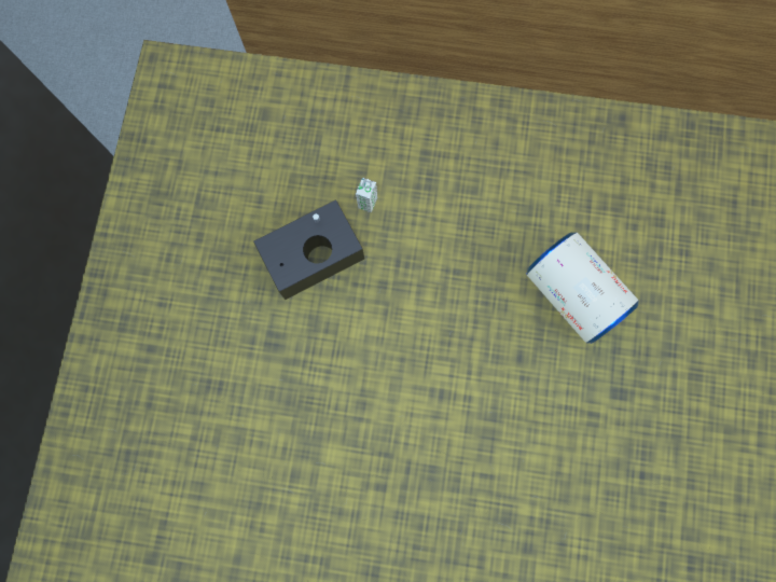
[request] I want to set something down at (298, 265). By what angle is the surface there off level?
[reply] 0°
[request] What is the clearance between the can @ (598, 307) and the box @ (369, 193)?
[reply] 0.20 m
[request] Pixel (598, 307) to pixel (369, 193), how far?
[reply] 0.29 m
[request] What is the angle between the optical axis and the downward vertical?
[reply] 13°
